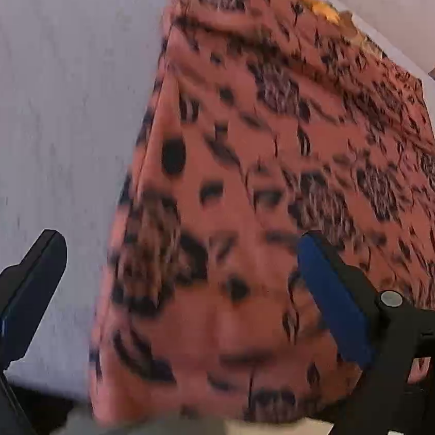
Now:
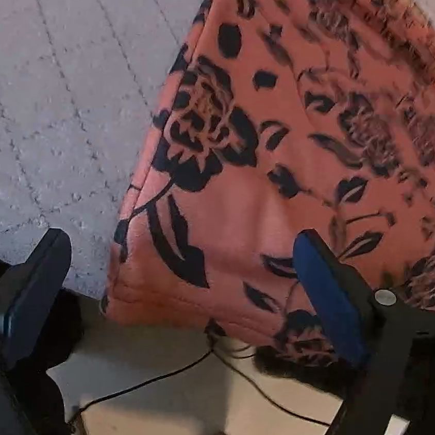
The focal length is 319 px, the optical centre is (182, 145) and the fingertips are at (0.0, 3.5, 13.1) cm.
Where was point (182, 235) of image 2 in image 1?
[147, 352]
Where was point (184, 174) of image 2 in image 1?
[140, 305]
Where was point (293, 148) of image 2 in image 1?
[242, 252]
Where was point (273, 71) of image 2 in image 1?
[219, 178]
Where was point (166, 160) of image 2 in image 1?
[123, 299]
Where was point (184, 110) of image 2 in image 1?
[134, 245]
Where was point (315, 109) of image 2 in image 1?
[264, 205]
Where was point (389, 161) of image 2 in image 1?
[344, 231]
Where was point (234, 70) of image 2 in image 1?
[179, 190]
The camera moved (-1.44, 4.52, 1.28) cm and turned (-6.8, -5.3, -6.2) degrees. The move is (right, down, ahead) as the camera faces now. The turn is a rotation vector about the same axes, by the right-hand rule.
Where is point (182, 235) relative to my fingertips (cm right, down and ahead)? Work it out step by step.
Same point in image 1: (147, 352)
Lens distortion: too large to triangulate
Depth: about 12.8 cm
Right of the camera = (x - centre x) * depth / focal length = (182 - 182) * 12.8 / 319 = 0.0 cm
Down from the camera = (y - centre y) * depth / focal length = (235 - 145) * 12.8 / 319 = 3.6 cm
From the fingertips = (right, down, depth) - fingertips = (0.0, 3.6, 12.8) - (0.0, 3.5, 13.1) = (0.0, 0.1, -0.3) cm
Would closing now pinch that exact spot? yes
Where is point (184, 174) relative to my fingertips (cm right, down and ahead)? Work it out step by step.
Same point in image 1: (140, 305)
Lens distortion: too large to triangulate
Depth: about 13.7 cm
Right of the camera = (x - centre x) * depth / focal length = (184 - 182) * 13.7 / 319 = 0.1 cm
Down from the camera = (y - centre y) * depth / focal length = (174 - 145) * 13.7 / 319 = 1.2 cm
From the fingertips = (right, down, depth) - fingertips = (0.1, 1.2, 13.7) - (0.0, 3.5, 13.1) = (0.1, -2.3, 0.6) cm
Would closing now pinch that exact spot? no
